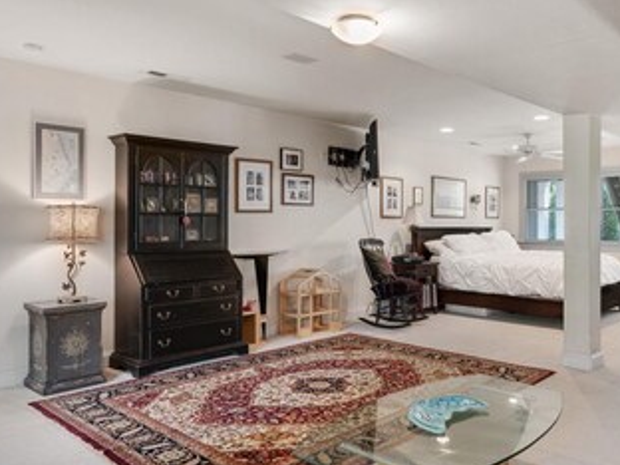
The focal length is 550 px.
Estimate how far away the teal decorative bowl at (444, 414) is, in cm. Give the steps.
Opposite edges: (406, 420), (487, 408)
True size ≈ 35.0 cm
Size in pixels = sqrt((487 - 406)^2 + (420 - 408)^2) = 82 px
Depth = focal length * true size / size in pixels = 550 * 35.0 / 82 = 234.8 cm
